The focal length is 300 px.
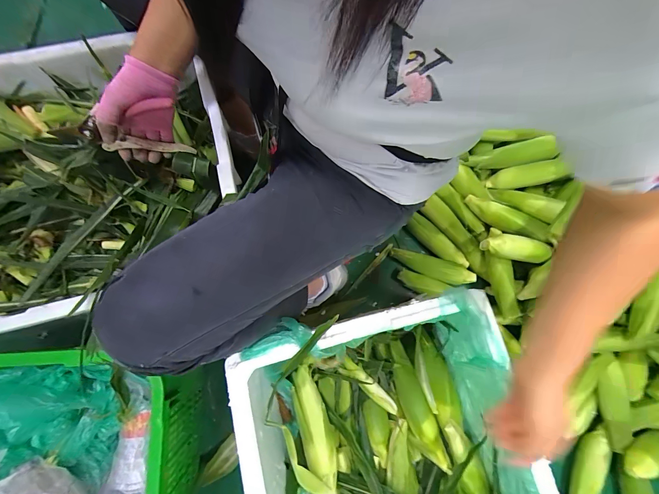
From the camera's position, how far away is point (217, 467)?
26.77 inches

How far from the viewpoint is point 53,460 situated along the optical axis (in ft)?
1.566

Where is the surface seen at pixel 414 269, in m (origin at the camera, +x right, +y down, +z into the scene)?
(0.227, 0.061, 0.802)

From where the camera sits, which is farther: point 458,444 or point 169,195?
point 458,444

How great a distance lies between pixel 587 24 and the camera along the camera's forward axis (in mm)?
120

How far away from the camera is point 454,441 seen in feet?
1.980

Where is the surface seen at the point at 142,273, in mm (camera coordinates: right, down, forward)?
(-209, 29, 335)

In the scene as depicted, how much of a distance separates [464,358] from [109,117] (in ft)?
2.328

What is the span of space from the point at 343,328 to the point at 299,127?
320 millimetres

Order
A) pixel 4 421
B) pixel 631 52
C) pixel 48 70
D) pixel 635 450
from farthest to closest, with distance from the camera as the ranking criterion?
1. pixel 635 450
2. pixel 48 70
3. pixel 4 421
4. pixel 631 52

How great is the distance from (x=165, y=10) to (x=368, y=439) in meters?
0.829

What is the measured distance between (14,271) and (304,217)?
0.567m

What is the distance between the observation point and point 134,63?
0.403 metres

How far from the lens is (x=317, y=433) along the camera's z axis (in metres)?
0.589

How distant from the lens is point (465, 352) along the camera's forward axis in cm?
56.6

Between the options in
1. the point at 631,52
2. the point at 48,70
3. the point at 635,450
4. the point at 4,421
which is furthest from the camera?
the point at 635,450

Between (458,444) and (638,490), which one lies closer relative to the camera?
(458,444)

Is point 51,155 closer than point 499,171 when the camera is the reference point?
Yes

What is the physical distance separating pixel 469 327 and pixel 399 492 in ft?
1.205

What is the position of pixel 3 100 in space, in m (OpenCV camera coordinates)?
(-0.588, -0.264, 0.539)

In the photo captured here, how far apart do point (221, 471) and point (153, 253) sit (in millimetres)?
598

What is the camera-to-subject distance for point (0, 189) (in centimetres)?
55.7

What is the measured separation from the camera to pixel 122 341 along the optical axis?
1.045 feet
